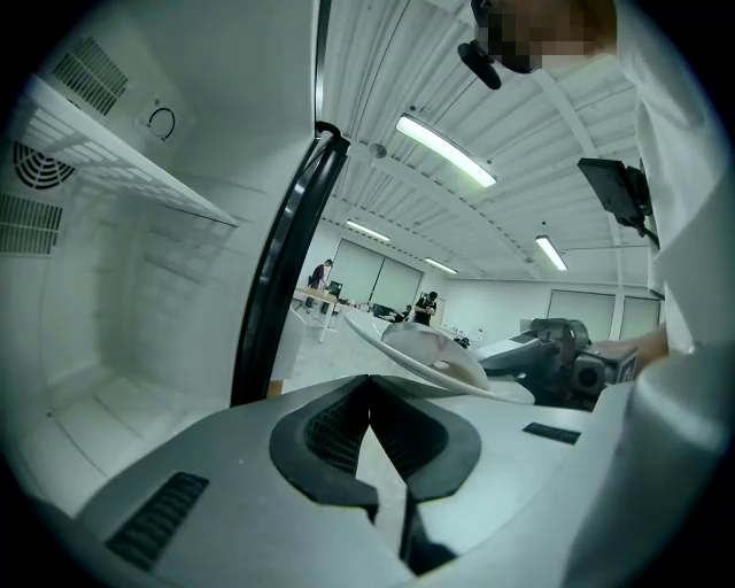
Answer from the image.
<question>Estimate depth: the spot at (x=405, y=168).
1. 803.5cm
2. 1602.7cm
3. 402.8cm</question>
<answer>3.</answer>
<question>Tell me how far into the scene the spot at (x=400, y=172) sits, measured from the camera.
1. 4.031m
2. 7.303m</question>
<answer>1.</answer>
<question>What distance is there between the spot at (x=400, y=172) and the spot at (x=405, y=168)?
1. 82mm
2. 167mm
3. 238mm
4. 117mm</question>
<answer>3.</answer>
